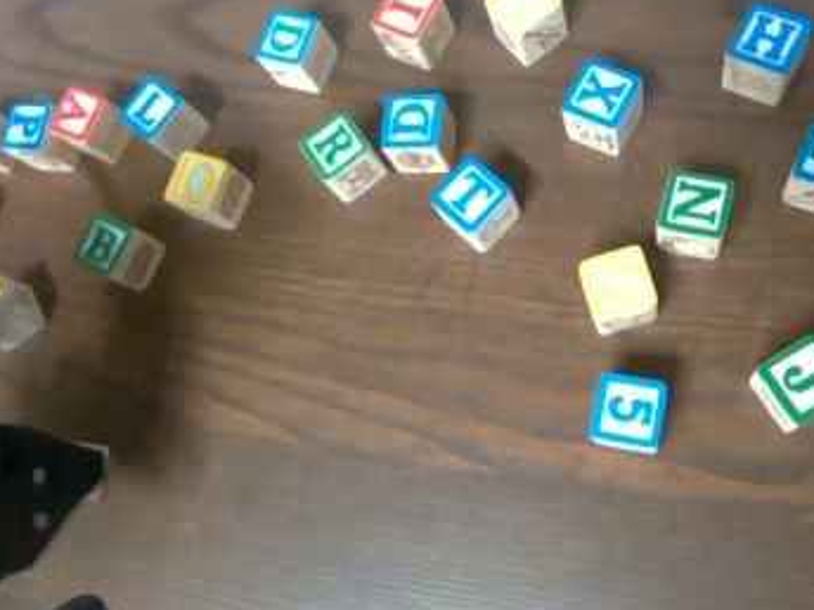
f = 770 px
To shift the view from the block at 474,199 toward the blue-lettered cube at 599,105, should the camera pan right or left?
Right

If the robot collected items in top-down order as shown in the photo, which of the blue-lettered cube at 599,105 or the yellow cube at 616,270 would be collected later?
The yellow cube

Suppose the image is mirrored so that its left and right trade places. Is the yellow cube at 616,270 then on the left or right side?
Left

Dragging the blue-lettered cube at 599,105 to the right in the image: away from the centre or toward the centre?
Away from the centre

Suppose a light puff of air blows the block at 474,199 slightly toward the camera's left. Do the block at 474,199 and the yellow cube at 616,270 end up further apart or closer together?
Further apart

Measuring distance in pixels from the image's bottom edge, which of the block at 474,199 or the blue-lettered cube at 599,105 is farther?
The blue-lettered cube

